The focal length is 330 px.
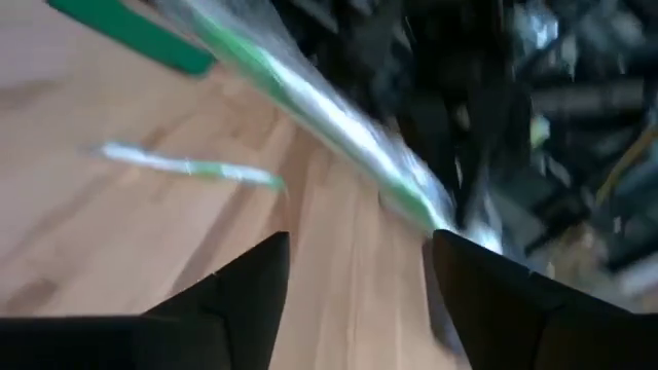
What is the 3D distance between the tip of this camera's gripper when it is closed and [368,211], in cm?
38.5

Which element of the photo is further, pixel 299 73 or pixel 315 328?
pixel 315 328

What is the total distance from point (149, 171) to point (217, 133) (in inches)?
4.44

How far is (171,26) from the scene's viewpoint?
509 mm

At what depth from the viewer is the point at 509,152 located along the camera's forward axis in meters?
0.190

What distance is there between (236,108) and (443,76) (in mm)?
342

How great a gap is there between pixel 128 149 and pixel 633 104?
1.233ft

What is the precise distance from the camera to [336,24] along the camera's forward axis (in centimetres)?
94.3

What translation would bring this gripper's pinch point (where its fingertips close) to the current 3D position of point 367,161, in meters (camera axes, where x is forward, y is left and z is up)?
(0.005, 0.000, 0.027)

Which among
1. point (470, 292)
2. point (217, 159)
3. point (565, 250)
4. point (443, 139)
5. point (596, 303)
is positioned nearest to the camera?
point (596, 303)

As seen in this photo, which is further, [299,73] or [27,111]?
[27,111]

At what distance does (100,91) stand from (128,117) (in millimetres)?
40

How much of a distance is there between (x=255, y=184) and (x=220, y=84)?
7.61 inches

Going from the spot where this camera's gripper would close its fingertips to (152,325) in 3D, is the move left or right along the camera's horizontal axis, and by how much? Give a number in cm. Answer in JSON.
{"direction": "left", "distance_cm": 3.2}

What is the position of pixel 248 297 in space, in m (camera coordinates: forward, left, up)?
(0.067, 0.018, -0.023)

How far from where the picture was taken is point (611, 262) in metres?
3.753

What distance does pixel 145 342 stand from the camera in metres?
0.036

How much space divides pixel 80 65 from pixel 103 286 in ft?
0.838

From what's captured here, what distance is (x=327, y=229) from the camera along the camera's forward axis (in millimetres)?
408

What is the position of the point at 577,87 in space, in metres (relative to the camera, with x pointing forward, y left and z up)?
(0.179, -0.130, 0.053)

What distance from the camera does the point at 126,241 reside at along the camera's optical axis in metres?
0.255

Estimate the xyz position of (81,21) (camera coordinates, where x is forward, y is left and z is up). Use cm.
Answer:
(39.2, 30.4, 19.6)

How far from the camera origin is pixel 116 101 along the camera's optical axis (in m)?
0.343

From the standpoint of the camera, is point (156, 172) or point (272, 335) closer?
point (272, 335)

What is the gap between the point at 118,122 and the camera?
0.326 m

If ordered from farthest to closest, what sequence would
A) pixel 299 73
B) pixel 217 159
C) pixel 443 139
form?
pixel 217 159
pixel 443 139
pixel 299 73

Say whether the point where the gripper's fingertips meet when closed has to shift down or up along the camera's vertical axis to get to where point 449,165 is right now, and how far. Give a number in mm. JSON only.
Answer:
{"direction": "up", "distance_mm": 29}
